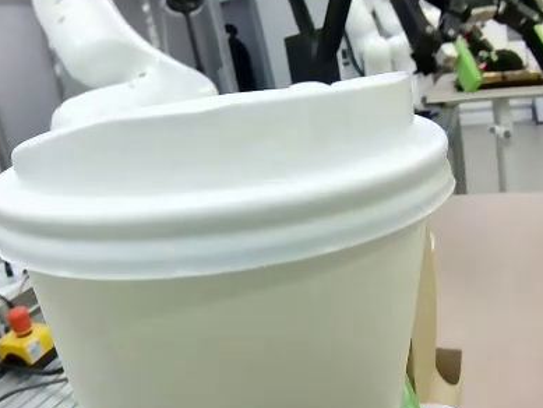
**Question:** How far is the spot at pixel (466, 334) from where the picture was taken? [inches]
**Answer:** 15.7 in.

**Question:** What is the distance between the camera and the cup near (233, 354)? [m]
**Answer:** 0.066 m.

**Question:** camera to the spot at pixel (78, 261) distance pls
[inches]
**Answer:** 2.4 in.

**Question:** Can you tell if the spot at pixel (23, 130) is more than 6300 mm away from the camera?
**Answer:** No.

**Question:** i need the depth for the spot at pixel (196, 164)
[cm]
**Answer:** 6.1 cm.

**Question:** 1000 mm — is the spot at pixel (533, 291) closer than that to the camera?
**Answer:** Yes.

